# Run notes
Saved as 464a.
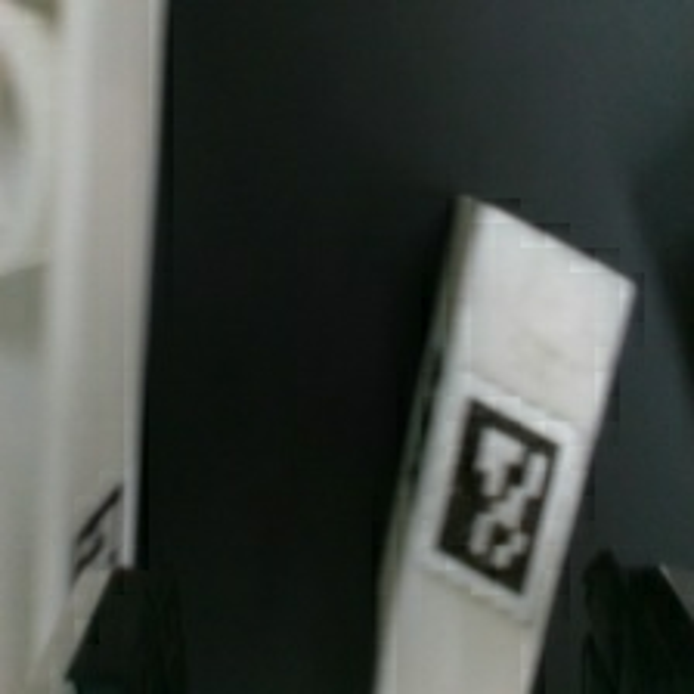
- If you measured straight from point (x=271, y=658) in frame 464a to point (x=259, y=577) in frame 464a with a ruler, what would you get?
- Approx. 1.6 cm
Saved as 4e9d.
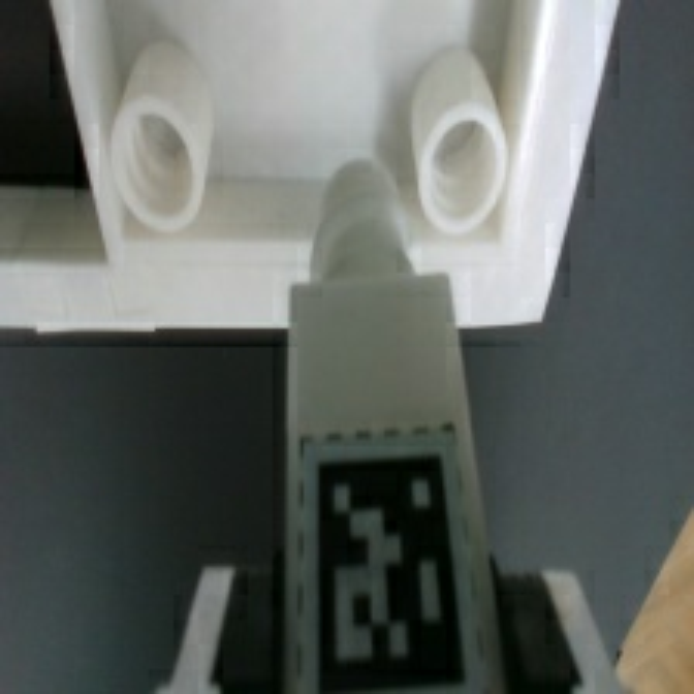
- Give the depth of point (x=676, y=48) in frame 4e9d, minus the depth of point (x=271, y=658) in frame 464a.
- 4.2 cm
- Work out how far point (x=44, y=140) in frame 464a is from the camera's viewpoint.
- Approx. 13.9 cm
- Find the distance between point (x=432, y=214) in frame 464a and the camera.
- Approx. 14.5 cm
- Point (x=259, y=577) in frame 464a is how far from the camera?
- Approx. 16.0 cm
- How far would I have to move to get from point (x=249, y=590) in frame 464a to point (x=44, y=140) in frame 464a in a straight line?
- Approx. 9.7 cm
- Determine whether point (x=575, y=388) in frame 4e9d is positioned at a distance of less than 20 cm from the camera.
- No
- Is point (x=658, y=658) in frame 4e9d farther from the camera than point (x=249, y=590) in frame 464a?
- Yes
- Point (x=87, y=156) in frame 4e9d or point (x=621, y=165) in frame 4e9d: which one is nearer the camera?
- Point (x=87, y=156) in frame 4e9d
